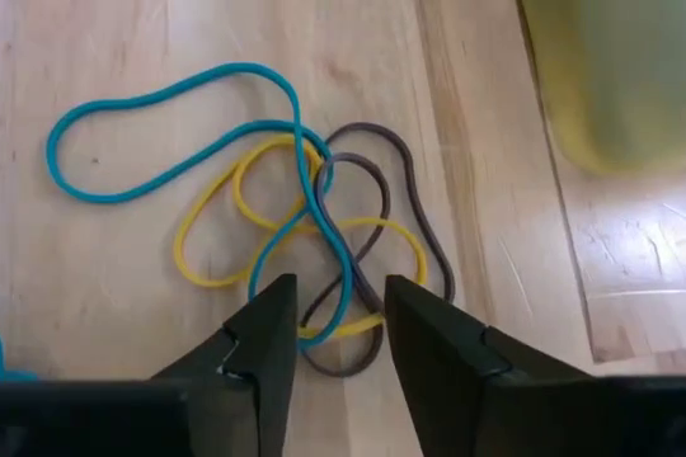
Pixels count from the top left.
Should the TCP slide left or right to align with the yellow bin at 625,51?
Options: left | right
right
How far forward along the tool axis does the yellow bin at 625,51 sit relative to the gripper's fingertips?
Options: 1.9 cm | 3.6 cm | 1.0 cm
3.6 cm
